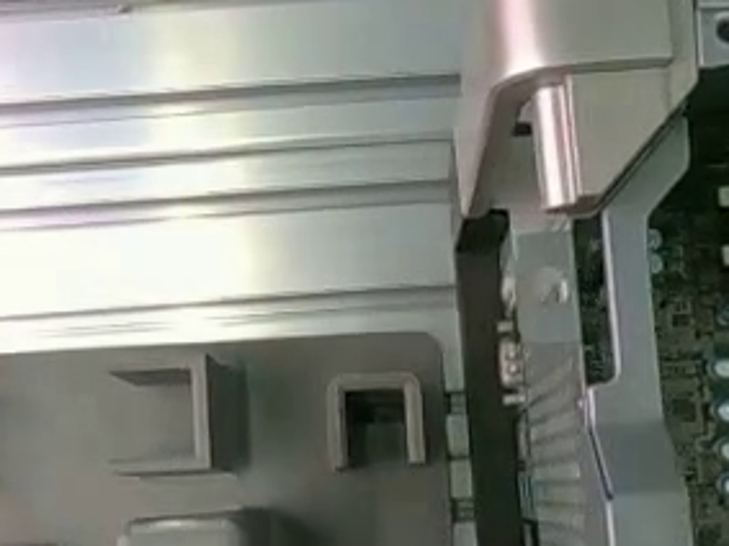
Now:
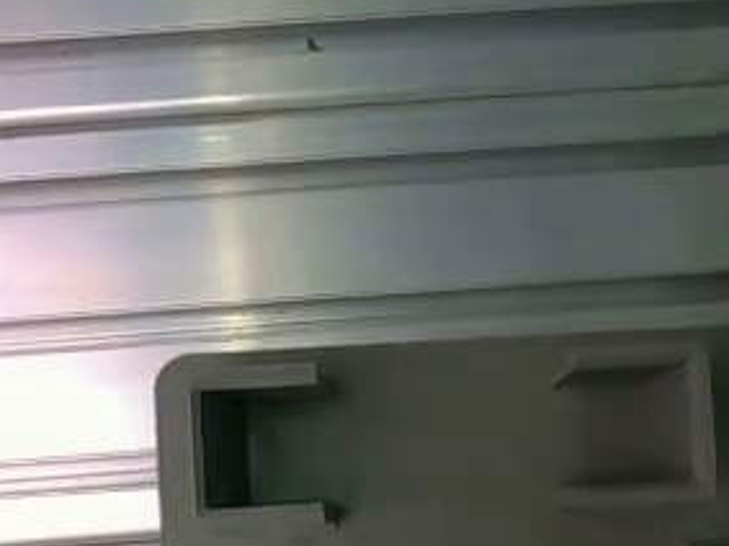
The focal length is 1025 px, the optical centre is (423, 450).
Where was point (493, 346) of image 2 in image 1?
[93, 354]
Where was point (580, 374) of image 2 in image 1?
[133, 376]
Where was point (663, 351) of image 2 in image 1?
[179, 360]
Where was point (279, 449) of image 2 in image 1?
out of view
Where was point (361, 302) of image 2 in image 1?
[2, 321]
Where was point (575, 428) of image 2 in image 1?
[154, 416]
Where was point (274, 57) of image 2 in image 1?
out of view
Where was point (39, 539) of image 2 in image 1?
out of view
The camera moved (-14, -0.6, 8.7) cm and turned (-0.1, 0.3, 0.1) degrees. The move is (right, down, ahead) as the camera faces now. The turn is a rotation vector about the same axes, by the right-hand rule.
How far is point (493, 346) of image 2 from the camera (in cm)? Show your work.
Same point in image 1: (93, 354)
Lens distortion: small
Without the rotation = (93, 354) rotated by (0.1, -0.3, -0.1) degrees = (87, 353)
Shift in x = 87 - 493 = -406 px
Pixels from centre = 87 - 423 = -336 px
Depth = (focal length * move right - pixels from centre * move ahead) / shift = (1025 * (-14) - (-336) * 8.7) / (-406) = (-14350 - (-2923.2)) / (-406) = -11426.8 / (-406) = 28.1 cm
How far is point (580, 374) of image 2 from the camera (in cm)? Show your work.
Same point in image 1: (133, 376)
Lens distortion: small
Without the rotation = (133, 376) rotated by (0.1, -0.3, -0.1) degrees = (127, 375)
Shift in x = 127 - 580 = -453 px
Pixels from centre = 127 - 423 = -296 px
Depth = (focal length * move right - pixels from centre * move ahead) / shift = (1025 * (-14) - (-296) * 8.7) / (-453) = (-14350 - (-2575.2)) / (-453) = -11774.8 / (-453) = 26.0 cm
